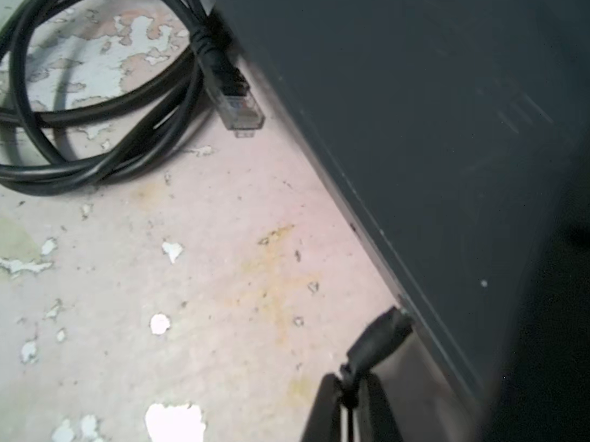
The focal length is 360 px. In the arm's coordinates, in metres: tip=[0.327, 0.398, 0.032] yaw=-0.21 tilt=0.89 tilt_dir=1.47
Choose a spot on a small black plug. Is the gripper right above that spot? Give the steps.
Small black plug: at (383, 332)
Where the gripper would land: (344, 390)
Error right in the picture ≈ 0.011 m
Error up in the picture ≈ 0.014 m
Picture right, in the arm's axes = (cos(yaw), sin(yaw)) = (cos(-0.21), sin(-0.21)) = (0.978, -0.208)
Picture up, in the arm's axes = (-sin(yaw), cos(yaw)) = (0.208, 0.978)
Move = error right × picture right + error up × picture up = 0.011 × (0.978, -0.208) + 0.014 × (0.208, 0.978) = (0.014, 0.011) m
Target = tip + move = (0.327, 0.398) + (0.014, 0.011) = (0.341, 0.409) m
Distance to move = √(0.014² + 0.011²) = 0.018 m
Lined up (within 0.02 m)? 0.018 < 0.02, so yes
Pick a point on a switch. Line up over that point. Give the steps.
Switch: at (408, 69)
Where the gripper would land: (344, 390)
Error right in the picture ≈ 0.023 m
Error up in the picture ≈ 0.085 m
Picture right, in the arm's axes = (cos(yaw), sin(yaw)) = (cos(-0.21), sin(-0.21)) = (0.978, -0.208)
Picture up, in the arm's axes = (-sin(yaw), cos(yaw)) = (0.208, 0.978)
Move = error right × picture right + error up × picture up = 0.023 × (0.978, -0.208) + 0.085 × (0.208, 0.978) = (0.040, 0.078) m
Target = tip + move = (0.327, 0.398) + (0.040, 0.078) = (0.367, 0.476) m
Distance to move = √(0.040² + 0.078²) = 0.088 m
Lined up already (within 0.02 m)? 0.088 ≥ 0.02, so no
